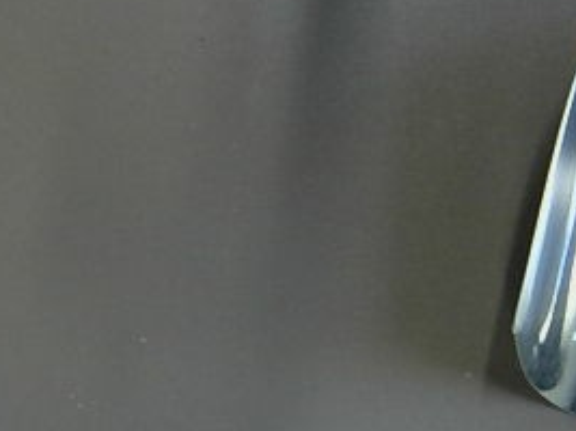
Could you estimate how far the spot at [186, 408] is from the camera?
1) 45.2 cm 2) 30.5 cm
2

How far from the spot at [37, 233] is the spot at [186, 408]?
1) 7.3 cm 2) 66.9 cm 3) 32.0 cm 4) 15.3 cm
1

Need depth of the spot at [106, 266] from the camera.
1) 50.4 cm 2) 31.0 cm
2

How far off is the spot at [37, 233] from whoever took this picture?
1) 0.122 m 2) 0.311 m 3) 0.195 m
2

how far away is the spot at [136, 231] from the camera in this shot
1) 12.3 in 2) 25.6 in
1

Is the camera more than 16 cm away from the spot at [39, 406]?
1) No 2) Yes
2

